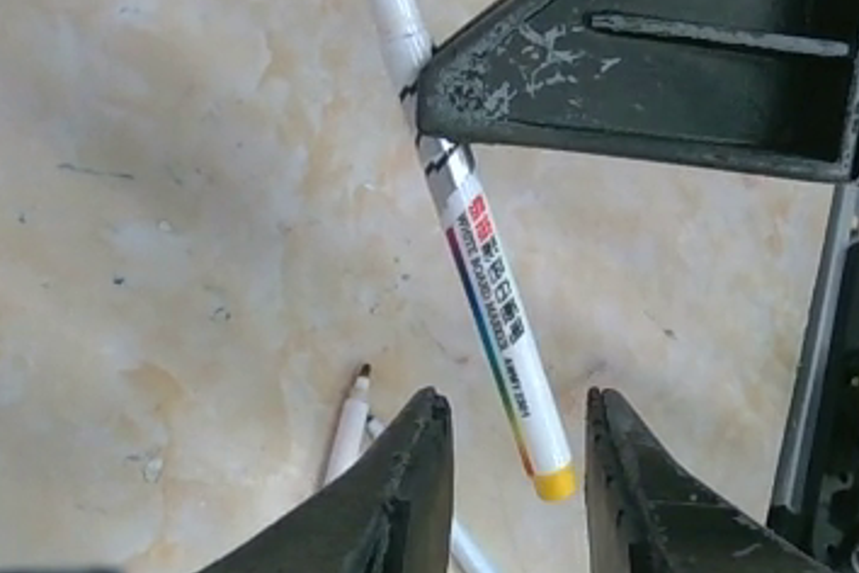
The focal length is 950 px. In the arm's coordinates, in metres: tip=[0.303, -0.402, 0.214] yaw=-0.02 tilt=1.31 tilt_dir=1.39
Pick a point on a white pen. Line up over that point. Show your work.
White pen: at (457, 193)
Where the gripper would land: (214, 556)
Gap right in the image: about -0.004 m
Gap up in the image: about 0.047 m
Image right, in the arm's axes = (cos(yaw), sin(yaw)) = (cos(-0.02), sin(-0.02)) = (1.000, -0.020)
Image up, in the arm's axes = (-sin(yaw), cos(yaw)) = (0.020, 1.000)
Move = gap right * image right + gap up * image up = -0.004 * (1.000, -0.020) + 0.047 * (0.020, 1.000) = (-0.003, 0.047) m
Goal = tip + move = (0.303, -0.402) + (-0.003, 0.047) = (0.300, -0.355) m
Distance to move = sqrt((-0.003)^2 + 0.047^2) = 0.047 m
Lined up to begin with (within 0.02 m)? 0.047 >= 0.02, so no
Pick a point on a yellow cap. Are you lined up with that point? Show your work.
Yellow cap: at (554, 486)
Where the gripper would land: (214, 556)
Gap right in the image: about 0.033 m
Gap up in the image: about 0.000 m
Image right, in the arm's axes = (cos(yaw), sin(yaw)) = (cos(-0.02), sin(-0.02)) = (1.000, -0.020)
Image up, in the arm's axes = (-sin(yaw), cos(yaw)) = (0.020, 1.000)
Move = gap right * image right + gap up * image up = 0.033 * (1.000, -0.020) + 0.000 * (0.020, 1.000) = (0.033, -0.001) m
Goal = tip + move = (0.303, -0.402) + (0.033, -0.001) = (0.336, -0.403) m
Distance to move = sqrt(0.033^2 + (-0.001)^2) = 0.033 m
Lined up (within 0.02 m)? 0.033 >= 0.02, so no
